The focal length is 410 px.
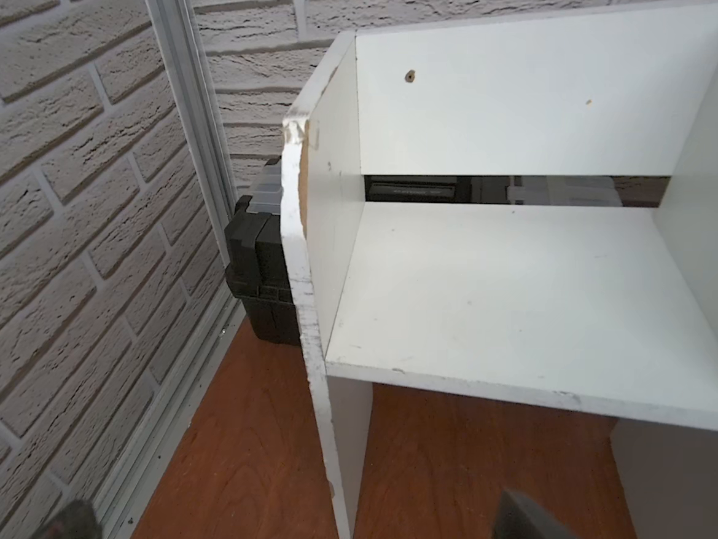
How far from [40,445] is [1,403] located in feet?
0.222

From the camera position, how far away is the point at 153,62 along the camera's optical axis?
47.8 centimetres

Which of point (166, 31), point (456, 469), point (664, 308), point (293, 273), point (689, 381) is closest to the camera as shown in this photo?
point (293, 273)

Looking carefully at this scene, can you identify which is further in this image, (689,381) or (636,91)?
(636,91)

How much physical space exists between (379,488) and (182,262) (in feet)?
1.258

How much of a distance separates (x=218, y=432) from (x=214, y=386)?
0.207 feet

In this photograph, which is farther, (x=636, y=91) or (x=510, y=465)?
(x=510, y=465)

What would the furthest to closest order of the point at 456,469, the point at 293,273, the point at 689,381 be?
the point at 456,469
the point at 689,381
the point at 293,273

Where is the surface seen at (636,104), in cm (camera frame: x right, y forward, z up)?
(14.8, 25.1, 8.4)

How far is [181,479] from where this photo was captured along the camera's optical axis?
16.53 inches

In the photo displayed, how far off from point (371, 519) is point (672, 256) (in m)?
0.312

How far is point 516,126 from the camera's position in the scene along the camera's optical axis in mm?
266

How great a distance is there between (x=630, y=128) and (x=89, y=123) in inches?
17.76

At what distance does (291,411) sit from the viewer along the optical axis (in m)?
0.478

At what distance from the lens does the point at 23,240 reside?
32.8 cm

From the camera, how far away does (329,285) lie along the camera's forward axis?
0.218 m

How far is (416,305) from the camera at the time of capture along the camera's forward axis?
0.243 m

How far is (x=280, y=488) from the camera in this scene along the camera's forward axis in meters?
0.415

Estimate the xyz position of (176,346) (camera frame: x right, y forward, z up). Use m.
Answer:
(-0.273, 0.578, -0.108)

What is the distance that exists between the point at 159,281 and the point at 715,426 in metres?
0.533

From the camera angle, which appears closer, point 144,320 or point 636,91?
point 636,91

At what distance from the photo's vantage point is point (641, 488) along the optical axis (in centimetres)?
38.3

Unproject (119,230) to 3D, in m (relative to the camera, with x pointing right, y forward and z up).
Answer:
(-0.278, 0.442, 0.042)
